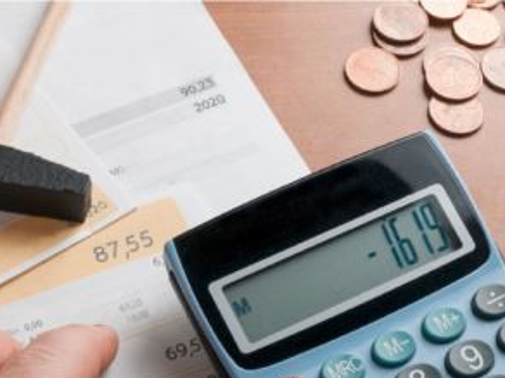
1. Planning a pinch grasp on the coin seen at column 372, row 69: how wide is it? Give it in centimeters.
2.0 cm
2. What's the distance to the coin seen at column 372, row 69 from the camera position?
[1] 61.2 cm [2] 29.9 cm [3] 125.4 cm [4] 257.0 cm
1
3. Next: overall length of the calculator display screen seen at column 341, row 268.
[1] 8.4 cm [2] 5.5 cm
1
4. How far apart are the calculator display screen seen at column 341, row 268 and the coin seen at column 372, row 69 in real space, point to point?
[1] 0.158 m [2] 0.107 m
2
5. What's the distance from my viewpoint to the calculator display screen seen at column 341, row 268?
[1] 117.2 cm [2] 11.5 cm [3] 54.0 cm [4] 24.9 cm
3
